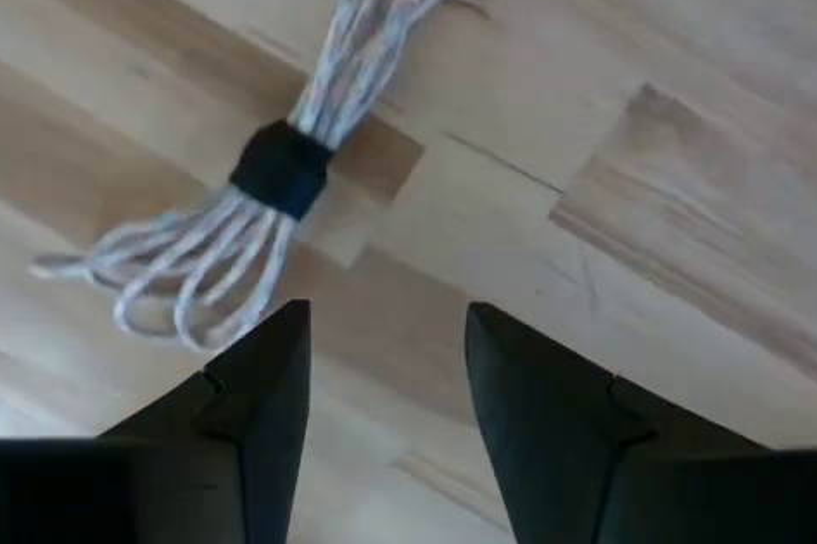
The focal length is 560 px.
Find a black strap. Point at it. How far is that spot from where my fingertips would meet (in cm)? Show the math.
Where the fingertips would meet: pixel (398, 338), depth ≈ 11.0 cm
Black strap: pixel (278, 175), depth ≈ 15.5 cm
Ahead = object depth - fingertip depth = 15.5 - 11.0 = 4.5 cm
Right of the fingertips ≈ -2.9 cm
Down from the fingertips ≈ -3.7 cm
Straight-line distance = √(ahead² + right² + down²) = √(4.5² + (-2.9)² + (-3.7)²) = 6.5 cm
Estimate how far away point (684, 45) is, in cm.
14.7
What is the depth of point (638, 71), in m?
0.15
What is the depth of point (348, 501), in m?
0.21
